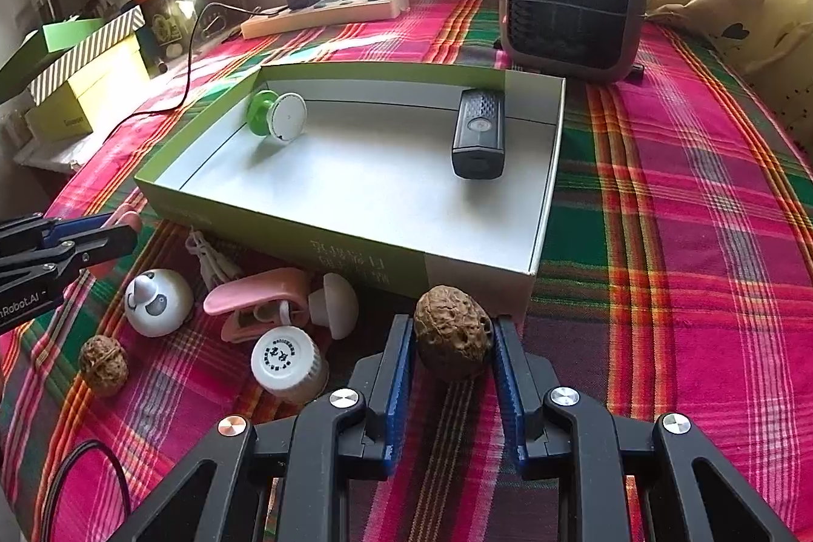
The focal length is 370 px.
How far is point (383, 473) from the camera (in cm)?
6.5
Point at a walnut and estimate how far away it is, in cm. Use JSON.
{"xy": [453, 340], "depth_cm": 10.4}
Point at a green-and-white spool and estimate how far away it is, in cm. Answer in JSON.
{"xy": [277, 117], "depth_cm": 21.9}
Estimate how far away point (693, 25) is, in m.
0.376
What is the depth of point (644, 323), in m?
0.140
